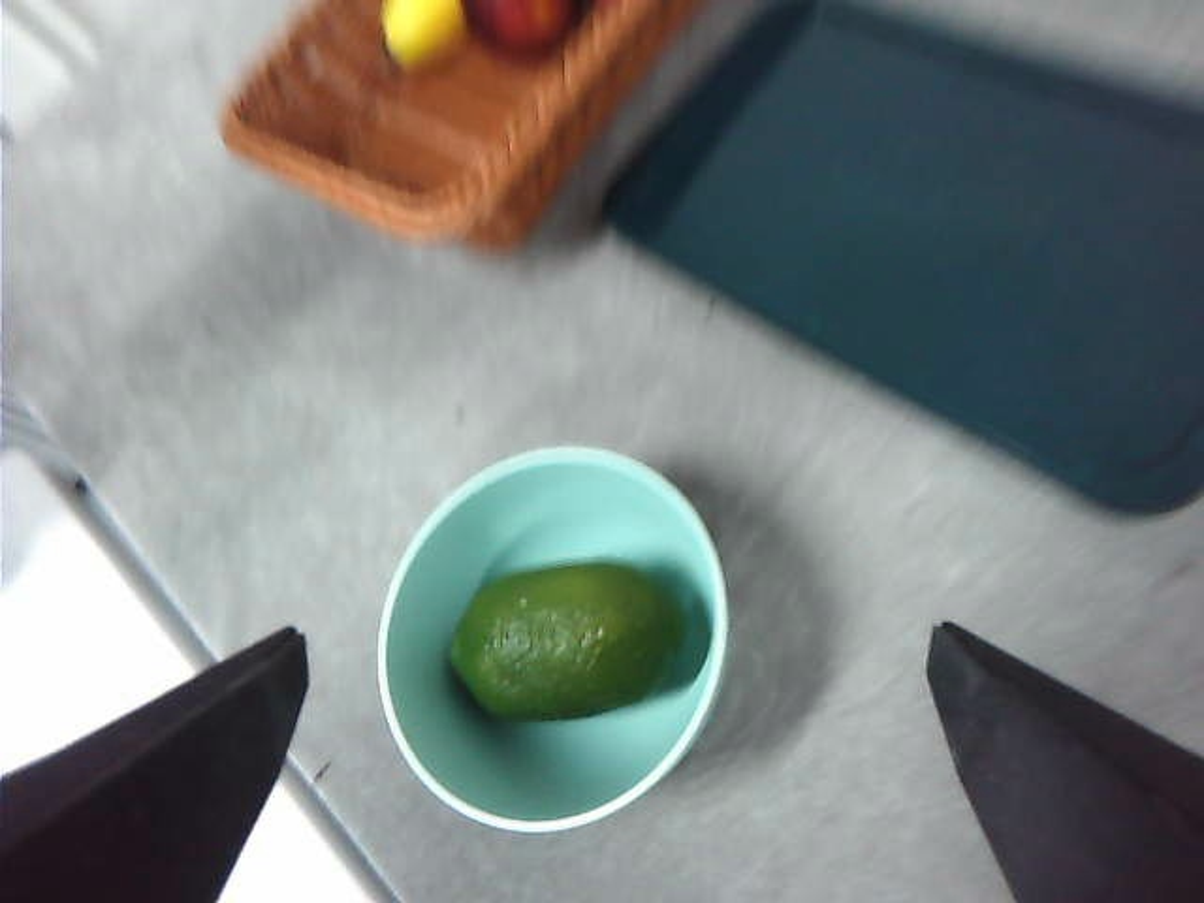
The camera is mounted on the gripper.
Prompt: gripper aperture needed for the avocado seen at (567, 638)?
Response: 5 cm

Prompt: Need depth of the avocado seen at (567, 638) from the camera.
Response: 27 cm

Prompt: How big is the avocado seen at (567, 638) along its longest side?
Response: 8 cm

Prompt: What is the direct line distance between the teal bowl seen at (424, 621) and the avocado seen at (567, 638)?
Response: 6 cm

